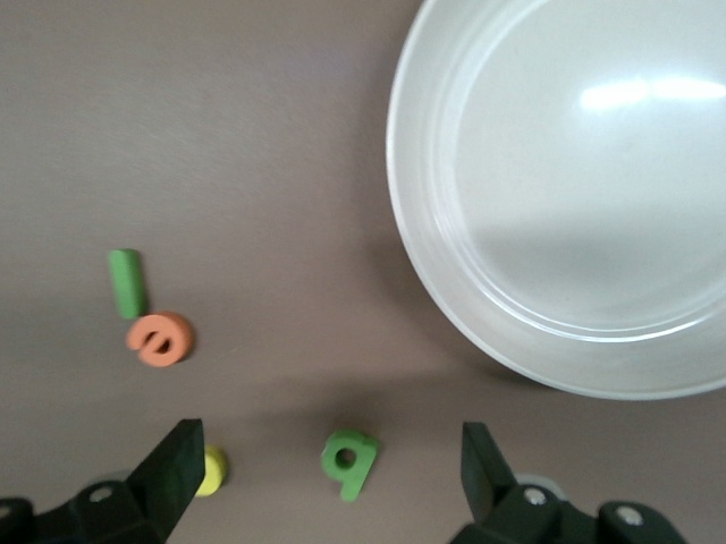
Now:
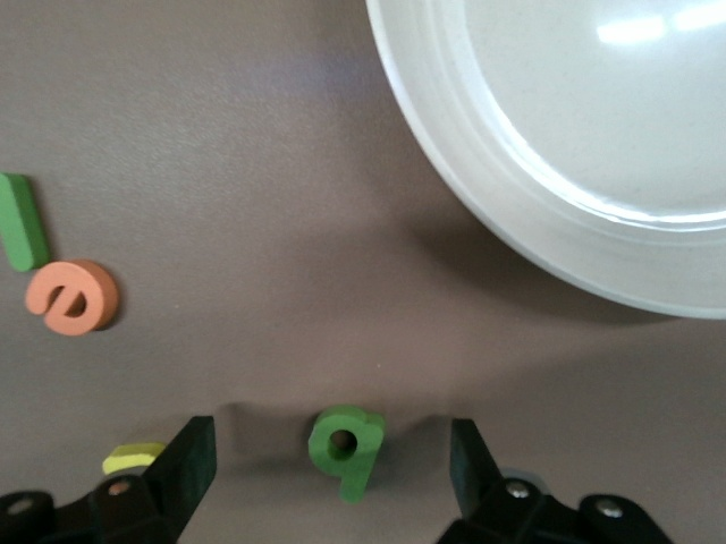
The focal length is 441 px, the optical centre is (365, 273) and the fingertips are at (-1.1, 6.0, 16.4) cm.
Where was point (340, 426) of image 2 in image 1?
[345, 445]
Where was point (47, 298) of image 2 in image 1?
[143, 339]
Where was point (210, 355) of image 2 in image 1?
[254, 386]
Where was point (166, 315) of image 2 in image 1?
[225, 355]
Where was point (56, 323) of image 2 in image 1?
[147, 357]
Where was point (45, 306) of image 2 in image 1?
[141, 345]
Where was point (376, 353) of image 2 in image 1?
[375, 394]
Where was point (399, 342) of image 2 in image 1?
[393, 388]
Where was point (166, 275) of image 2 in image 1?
[228, 328]
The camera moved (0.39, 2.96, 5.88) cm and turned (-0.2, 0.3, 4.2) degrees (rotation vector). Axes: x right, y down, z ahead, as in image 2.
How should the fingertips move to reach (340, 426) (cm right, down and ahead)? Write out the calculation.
Match in image 1: (345, 445)
Lens distortion: small, but the shift is too small to rely on once the turn is undone
Depth ≈ 15.0 cm
Right of the camera = (x − centre x) × depth ÷ focal length = (340 − 365) × 15.0 ÷ 441 = -0.9 cm
Down from the camera = (y − centre y) × depth ÷ focal length = (426 − 273) × 15.0 ÷ 441 = 5.2 cm
From the fingertips = (right, down, depth) − fingertips = (-0.9, 5.2, 15.0) − (-1.1, 6.0, 16.4) = (0.2, -0.8, -1.4) cm
Would closing now pinch that exact spot? yes
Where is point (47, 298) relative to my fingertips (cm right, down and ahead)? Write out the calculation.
Match in image 1: (143, 339)
Lens distortion: small
Corrected for the turn = (143, 339) rotated by (0.2, -0.3, -4.2) degrees = (146, 354)
Disparity in x = 146 − 47 = 99 px
Pixels from centre = 146 − 365 = -219 px
Depth = (focal length × move right − pixels from centre × move ahead) ÷ disparity = (441 × 0.39 − (-219) × 5.88) ÷ 99 = (171.99 − (-1287.72)) ÷ 99 = 1459.71 ÷ 99 = 14.7 cm
Right of the camera ≈ -10.8 cm
Down from the camera ≈ 0.8 cm
From the fingertips = (right, down, depth) − fingertips = (-10.8, 0.8, 14.7) − (-1.1, 6.0, 16.4) = (-9.7, -5.2, -1.7) cm
Would closing now pinch that exact spot? no
